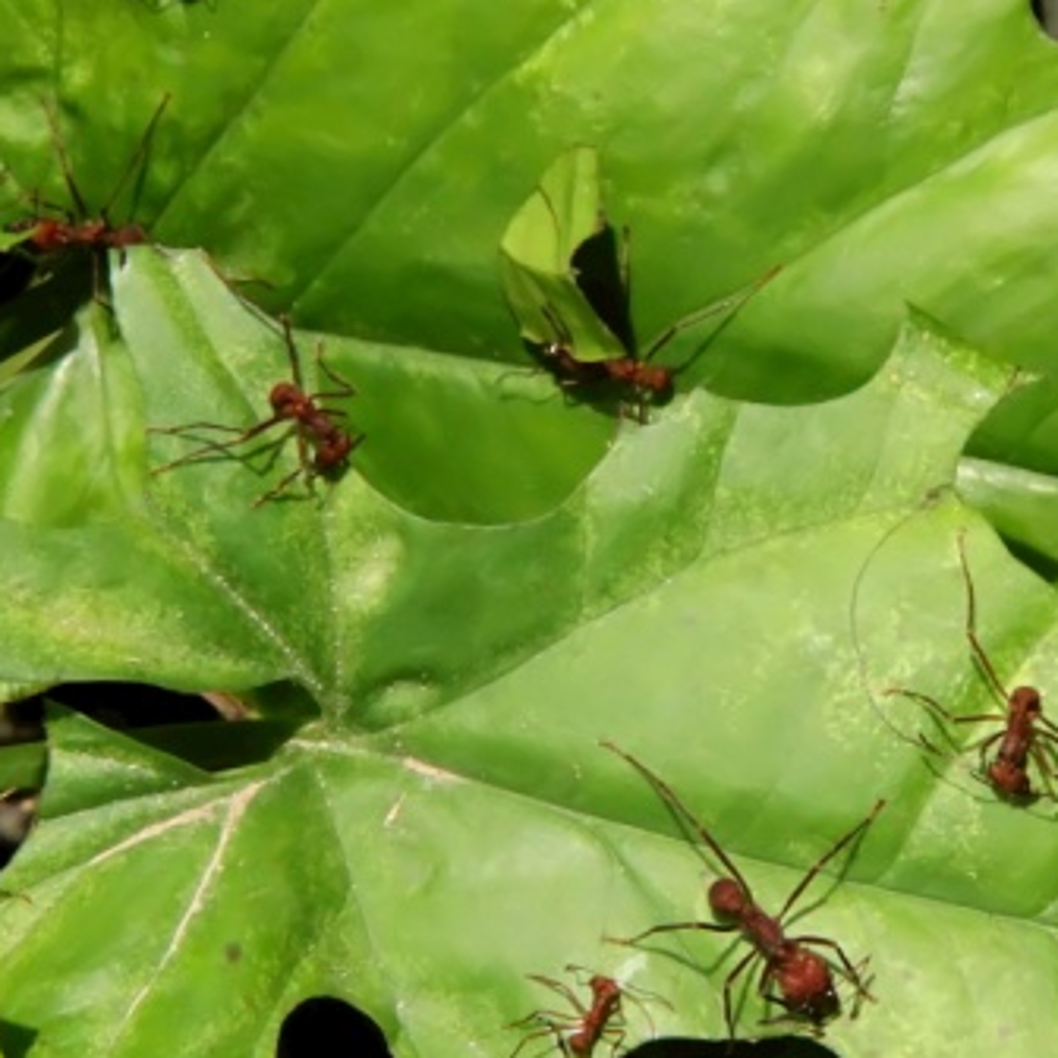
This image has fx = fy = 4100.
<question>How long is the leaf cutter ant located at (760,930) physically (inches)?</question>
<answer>0.7</answer>
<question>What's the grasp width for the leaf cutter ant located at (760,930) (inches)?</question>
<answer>0.5</answer>
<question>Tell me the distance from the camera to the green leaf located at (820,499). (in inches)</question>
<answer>8.4</answer>
